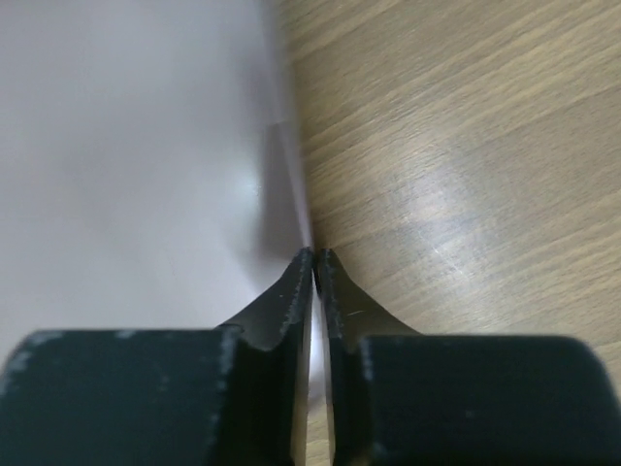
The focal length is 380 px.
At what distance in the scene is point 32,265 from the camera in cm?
16.6

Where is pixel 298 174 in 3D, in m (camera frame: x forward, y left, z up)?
(0.146, 0.006, 0.023)

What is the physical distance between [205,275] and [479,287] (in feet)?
0.383

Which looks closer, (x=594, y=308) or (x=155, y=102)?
(x=155, y=102)

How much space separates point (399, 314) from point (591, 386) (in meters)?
0.136

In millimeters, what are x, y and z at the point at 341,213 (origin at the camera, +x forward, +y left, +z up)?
(151, -10, 9)

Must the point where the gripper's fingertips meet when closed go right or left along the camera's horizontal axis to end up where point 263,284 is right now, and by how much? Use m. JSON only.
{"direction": "left", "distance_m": 0.021}

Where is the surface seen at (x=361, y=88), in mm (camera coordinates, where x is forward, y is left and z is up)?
(134, -16, 52)

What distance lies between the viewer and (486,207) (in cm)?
14.6

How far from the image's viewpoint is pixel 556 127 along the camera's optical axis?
5.30 inches

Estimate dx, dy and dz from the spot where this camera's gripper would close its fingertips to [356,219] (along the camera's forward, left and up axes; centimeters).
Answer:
(0.2, -1.8, 2.3)

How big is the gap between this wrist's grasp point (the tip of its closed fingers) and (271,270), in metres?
0.021

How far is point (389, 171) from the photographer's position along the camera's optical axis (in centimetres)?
14.4

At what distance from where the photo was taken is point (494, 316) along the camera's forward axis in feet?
0.534

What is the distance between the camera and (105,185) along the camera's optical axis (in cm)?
15.0

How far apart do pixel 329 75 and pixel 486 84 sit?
0.180 ft

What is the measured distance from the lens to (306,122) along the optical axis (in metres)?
0.139

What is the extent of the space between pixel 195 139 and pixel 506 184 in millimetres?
119

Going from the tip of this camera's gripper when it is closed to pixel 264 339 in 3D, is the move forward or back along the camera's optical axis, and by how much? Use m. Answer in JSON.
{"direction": "back", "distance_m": 0.071}

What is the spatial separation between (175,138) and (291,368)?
10.8 centimetres

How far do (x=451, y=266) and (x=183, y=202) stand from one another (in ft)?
0.367

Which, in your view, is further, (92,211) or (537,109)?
(92,211)

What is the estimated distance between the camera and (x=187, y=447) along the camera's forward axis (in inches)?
1.15

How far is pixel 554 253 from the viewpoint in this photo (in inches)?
5.96
